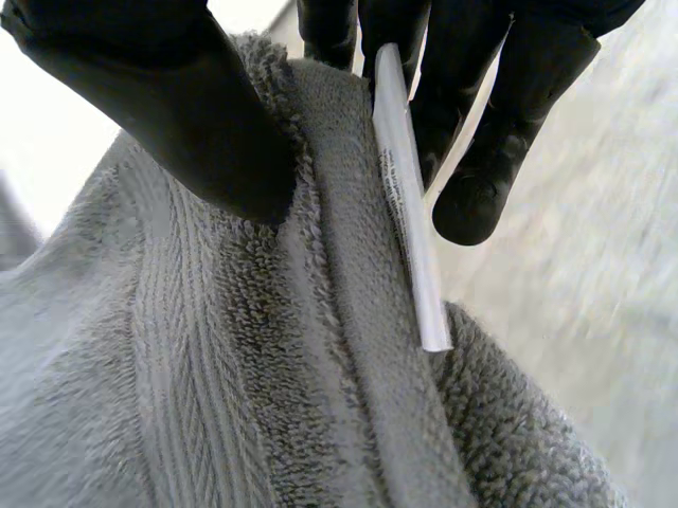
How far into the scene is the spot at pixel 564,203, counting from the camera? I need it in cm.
approximately 53.4 cm
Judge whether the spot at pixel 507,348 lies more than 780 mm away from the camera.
no
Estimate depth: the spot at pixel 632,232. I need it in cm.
approximately 48.7 cm
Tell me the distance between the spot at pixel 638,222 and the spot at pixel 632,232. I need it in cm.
approximately 1.4 cm
